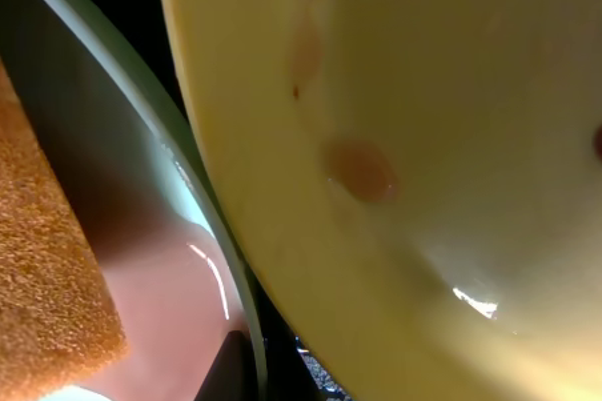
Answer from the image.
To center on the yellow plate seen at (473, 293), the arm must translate right.
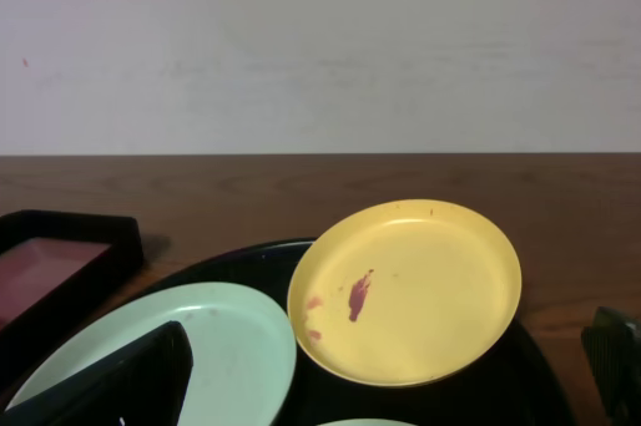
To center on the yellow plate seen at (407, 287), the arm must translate right.
